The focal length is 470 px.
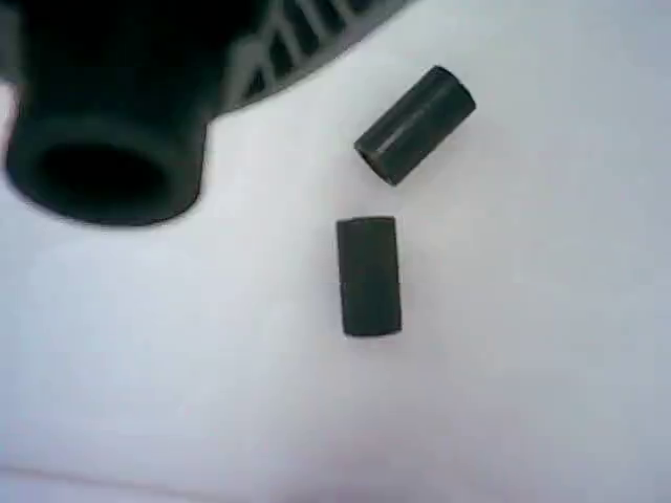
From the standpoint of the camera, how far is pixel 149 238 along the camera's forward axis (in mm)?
324

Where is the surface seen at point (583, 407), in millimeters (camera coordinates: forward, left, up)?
(311, -165, -106)

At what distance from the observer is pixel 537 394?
0.312 meters

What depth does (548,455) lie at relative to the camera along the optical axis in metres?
0.306

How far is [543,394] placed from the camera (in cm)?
31.2

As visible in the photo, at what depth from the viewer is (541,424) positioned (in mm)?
309

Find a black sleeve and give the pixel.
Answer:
(105,156)

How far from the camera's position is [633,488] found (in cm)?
30.2

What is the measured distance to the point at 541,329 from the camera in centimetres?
31.9

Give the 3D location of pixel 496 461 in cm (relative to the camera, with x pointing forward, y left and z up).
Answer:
(30.5, -10.6, -13.9)

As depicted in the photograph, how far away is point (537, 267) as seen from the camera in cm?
32.5
